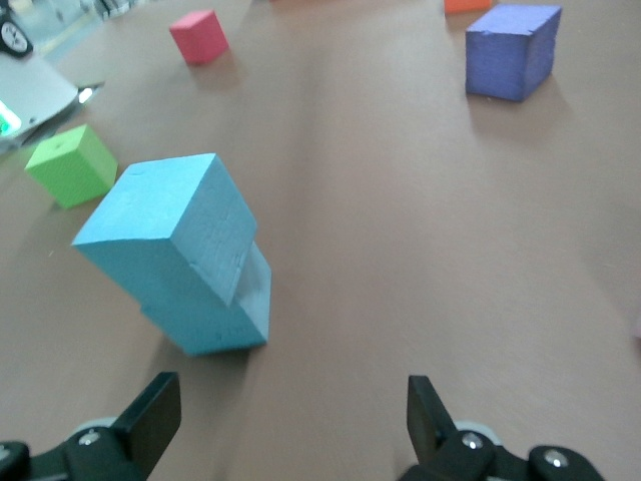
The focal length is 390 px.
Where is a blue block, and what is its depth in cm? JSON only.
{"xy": [511, 42], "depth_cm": 33.1}
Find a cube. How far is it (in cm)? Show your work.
Location: (72, 164)
Endpoints: (49, 192), (100, 141)
Size in the image = sqrt((100 - 49)^2 + (192 - 141)^2) = 72 px
Physical size ≈ 8.1 cm
Distance = focal length * physical size / size in the image = 390 * 8.1 / 72 = 43.9 cm
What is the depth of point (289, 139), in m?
0.42
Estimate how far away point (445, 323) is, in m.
0.24
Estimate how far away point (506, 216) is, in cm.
27.8
